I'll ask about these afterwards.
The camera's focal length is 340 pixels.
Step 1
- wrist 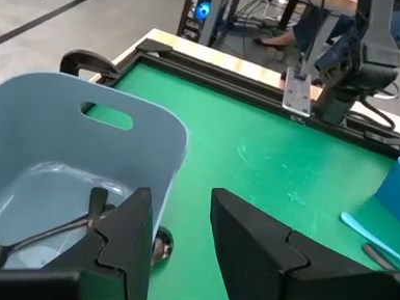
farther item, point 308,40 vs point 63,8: Point 63,8
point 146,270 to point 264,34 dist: 2868 mm
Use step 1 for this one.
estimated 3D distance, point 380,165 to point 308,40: 1611 mm
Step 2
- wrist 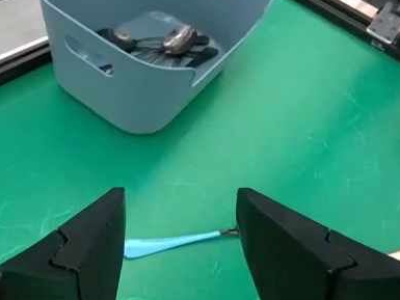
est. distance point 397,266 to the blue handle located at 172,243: 261 mm
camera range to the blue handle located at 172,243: 311 mm
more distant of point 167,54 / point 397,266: Point 167,54
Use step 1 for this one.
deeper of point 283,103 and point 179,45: Point 179,45
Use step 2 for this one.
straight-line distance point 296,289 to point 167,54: 424 mm
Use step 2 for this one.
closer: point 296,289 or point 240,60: Point 296,289
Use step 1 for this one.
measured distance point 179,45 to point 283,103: 265 mm
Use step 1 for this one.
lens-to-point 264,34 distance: 2744 mm
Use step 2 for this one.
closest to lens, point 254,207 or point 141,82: Point 254,207
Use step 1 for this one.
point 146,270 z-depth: 84 mm
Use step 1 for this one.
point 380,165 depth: 598 mm
